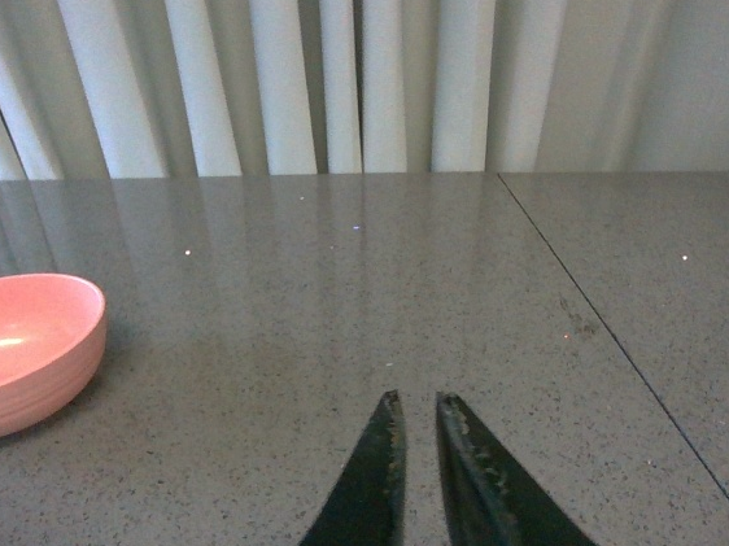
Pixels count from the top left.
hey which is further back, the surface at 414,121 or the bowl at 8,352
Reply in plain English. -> Out of the surface at 414,121 and the bowl at 8,352, the one further from the camera is the surface at 414,121.
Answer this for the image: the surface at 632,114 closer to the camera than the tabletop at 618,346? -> No.
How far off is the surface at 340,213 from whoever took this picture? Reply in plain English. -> Measured from the camera, the surface at 340,213 is 599 millimeters away.
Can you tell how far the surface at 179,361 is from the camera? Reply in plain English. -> From the viewpoint of this photo, the surface at 179,361 is 363 millimeters away.
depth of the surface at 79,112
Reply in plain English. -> The z-distance from the camera to the surface at 79,112 is 718 millimeters.
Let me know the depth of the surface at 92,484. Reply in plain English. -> The camera is separated from the surface at 92,484 by 272 millimeters.
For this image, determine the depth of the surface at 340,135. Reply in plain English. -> The surface at 340,135 appears at a camera distance of 699 millimeters.
